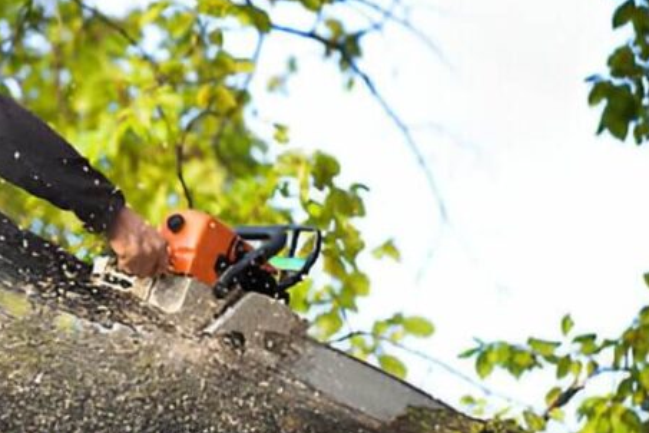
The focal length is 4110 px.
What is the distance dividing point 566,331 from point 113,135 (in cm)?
196

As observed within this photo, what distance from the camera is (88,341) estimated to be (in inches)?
313

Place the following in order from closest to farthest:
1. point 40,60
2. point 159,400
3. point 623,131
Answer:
point 159,400
point 623,131
point 40,60

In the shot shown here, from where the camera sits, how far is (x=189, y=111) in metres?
15.5

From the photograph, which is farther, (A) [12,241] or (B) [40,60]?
(B) [40,60]

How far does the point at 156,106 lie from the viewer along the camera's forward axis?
1445cm

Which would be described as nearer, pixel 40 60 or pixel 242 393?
pixel 242 393

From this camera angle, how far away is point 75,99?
55.3 ft

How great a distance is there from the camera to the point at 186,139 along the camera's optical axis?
18231 mm

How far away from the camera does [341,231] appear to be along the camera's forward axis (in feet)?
47.1

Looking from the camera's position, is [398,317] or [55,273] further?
[398,317]

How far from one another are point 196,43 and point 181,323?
731cm

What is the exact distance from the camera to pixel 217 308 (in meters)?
8.16

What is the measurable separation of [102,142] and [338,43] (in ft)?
6.64

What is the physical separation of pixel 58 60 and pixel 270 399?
10323 millimetres

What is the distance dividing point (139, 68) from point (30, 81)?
6.29 meters

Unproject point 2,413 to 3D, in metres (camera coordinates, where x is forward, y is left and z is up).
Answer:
(8.18, 0.64, -0.39)

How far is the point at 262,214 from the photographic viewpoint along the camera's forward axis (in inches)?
588

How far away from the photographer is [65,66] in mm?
19684

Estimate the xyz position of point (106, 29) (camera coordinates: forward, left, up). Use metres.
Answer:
(20.35, 1.08, 0.93)

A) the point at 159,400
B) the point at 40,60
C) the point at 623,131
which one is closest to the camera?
the point at 159,400

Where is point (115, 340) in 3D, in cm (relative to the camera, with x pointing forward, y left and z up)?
(796, 41, -24)

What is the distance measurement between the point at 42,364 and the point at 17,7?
13.4 m
